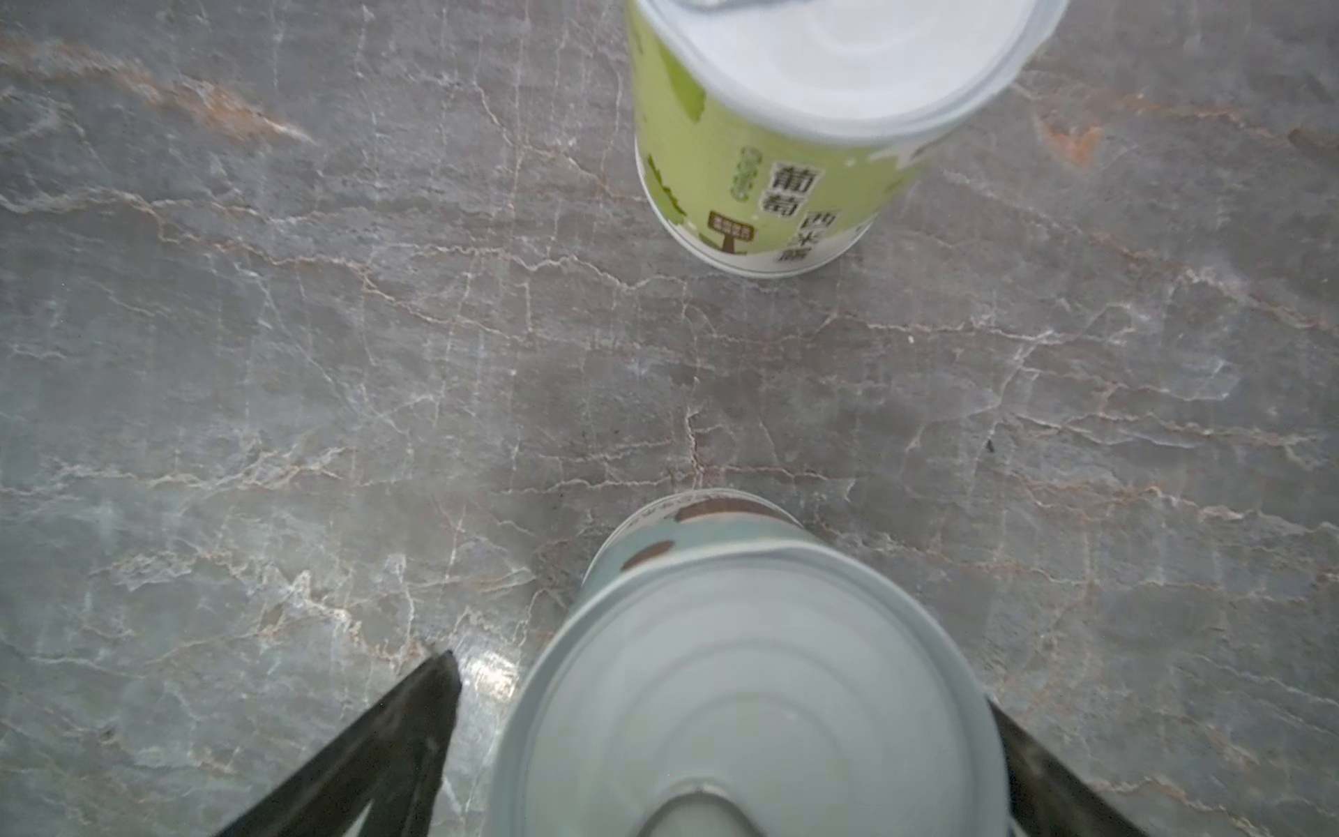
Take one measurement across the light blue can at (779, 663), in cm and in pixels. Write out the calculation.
Real size ≈ 6.1 cm
Edges: (538, 663), (967, 663)
Apparent size = 967 - 538 = 429 px
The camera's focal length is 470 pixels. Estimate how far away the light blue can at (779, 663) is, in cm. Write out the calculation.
Distance = focal length × real size / apparent size = 470 × 6.1 / 429 = 6.7 cm
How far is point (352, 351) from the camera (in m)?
0.127
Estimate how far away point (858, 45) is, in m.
0.073
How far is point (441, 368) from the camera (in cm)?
12.8
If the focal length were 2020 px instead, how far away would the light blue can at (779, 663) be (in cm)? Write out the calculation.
Distance = focal length × real size / apparent size = 2020 × 6.1 / 429 = 28.7 cm
